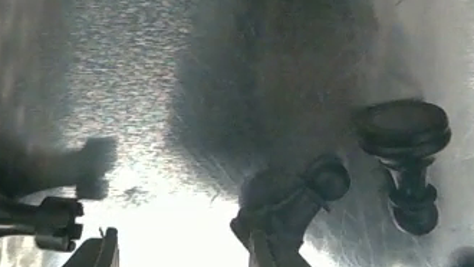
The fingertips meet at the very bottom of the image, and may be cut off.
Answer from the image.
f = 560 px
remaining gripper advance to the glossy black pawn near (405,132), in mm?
14 millimetres
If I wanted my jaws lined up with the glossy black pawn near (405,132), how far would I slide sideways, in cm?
right by 3.9 centimetres
